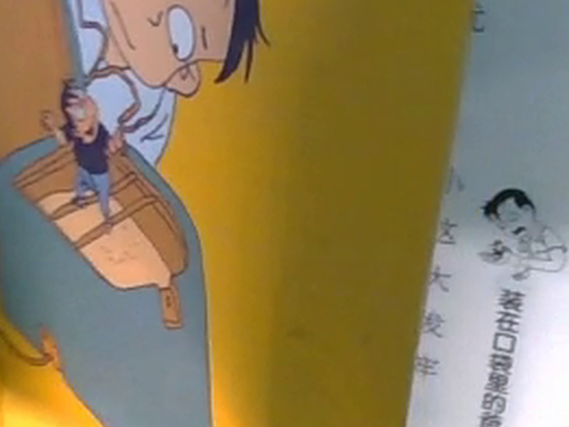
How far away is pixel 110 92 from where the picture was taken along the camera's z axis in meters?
0.129

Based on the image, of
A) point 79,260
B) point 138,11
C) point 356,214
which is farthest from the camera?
point 79,260

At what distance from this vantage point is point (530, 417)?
0.455 ft

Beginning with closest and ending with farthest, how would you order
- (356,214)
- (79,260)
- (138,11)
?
(356,214)
(138,11)
(79,260)

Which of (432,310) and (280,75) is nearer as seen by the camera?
(280,75)

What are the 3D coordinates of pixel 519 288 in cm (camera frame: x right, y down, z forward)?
(3.6, 1.2, 13.2)

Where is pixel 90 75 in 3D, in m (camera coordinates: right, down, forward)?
(-0.030, -0.021, 0.130)

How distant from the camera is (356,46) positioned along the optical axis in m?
0.094

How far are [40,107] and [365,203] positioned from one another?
66mm

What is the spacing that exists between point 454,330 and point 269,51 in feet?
0.195

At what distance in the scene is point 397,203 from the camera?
0.094m

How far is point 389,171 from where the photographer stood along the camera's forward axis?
0.094m

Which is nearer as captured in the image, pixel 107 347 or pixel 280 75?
pixel 280 75

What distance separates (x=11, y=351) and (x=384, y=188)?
0.094 metres

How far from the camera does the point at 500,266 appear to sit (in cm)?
13.2

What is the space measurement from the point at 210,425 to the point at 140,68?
0.055 meters

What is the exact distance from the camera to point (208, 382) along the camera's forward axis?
0.426 ft

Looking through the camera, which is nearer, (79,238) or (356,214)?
(356,214)

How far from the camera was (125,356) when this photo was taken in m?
0.144

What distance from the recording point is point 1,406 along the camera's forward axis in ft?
0.526

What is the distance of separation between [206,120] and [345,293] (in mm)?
33

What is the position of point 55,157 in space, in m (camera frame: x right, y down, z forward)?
(-0.038, -0.009, 0.140)
